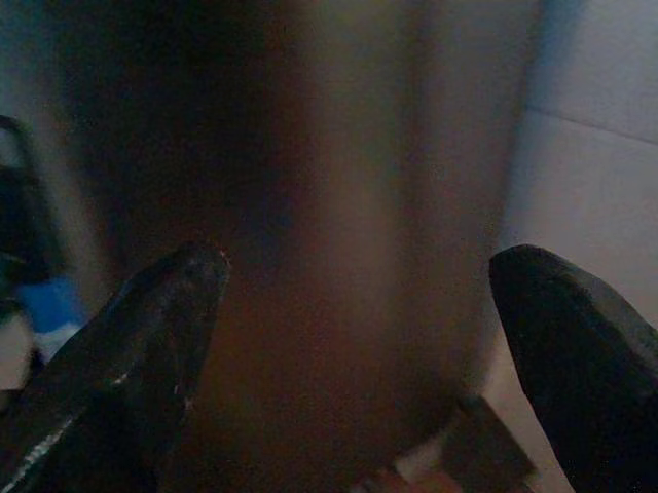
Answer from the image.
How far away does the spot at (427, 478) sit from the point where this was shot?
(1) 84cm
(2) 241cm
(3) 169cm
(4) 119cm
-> 1
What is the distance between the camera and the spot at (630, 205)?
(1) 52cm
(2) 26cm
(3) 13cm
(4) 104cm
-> 1
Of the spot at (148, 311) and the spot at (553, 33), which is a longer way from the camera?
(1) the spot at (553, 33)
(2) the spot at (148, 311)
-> 1
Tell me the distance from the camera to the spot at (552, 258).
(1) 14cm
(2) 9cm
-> 2
